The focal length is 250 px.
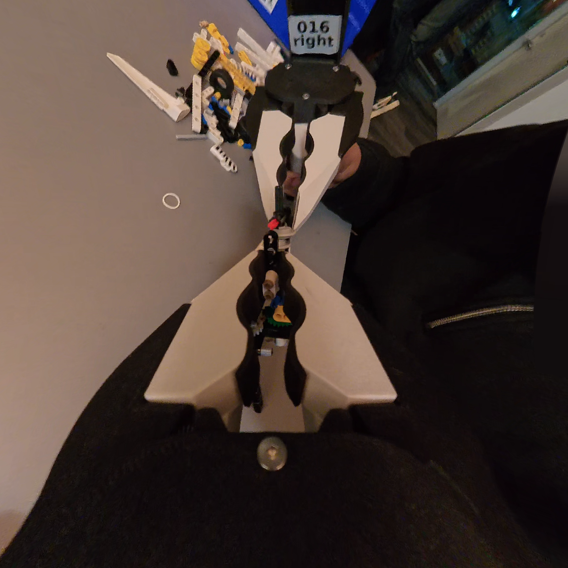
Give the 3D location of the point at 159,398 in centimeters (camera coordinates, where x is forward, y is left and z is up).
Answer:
(6.3, 3.1, -2.9)

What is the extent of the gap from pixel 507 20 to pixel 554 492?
16.808ft

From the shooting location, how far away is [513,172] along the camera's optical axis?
0.268m

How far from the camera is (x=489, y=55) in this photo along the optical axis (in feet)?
10.483

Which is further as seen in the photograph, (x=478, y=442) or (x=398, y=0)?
(x=398, y=0)

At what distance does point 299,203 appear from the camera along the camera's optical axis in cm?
16.8

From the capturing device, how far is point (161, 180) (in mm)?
258

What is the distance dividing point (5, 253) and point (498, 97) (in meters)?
3.882

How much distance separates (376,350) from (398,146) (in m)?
2.907

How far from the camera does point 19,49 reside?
21.0 cm

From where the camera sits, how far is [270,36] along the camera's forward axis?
43.0 cm

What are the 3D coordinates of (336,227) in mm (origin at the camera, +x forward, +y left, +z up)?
(412, -84, 91)

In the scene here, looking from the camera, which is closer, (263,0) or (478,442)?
(478,442)

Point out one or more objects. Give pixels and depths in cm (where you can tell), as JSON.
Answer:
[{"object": "small white ring", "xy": [171, 200]}, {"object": "small brick-built assembly", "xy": [274, 305], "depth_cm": 14.2}, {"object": "thin black axle", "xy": [278, 201], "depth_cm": 15.6}, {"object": "long white wedge panel", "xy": [148, 86], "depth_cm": 26.8}, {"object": "grey tabletop", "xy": [73, 273], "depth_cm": 19.8}]

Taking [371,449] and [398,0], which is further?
[398,0]

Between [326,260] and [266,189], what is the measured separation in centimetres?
22.0

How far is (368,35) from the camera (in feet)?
5.955

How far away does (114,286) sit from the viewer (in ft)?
0.698
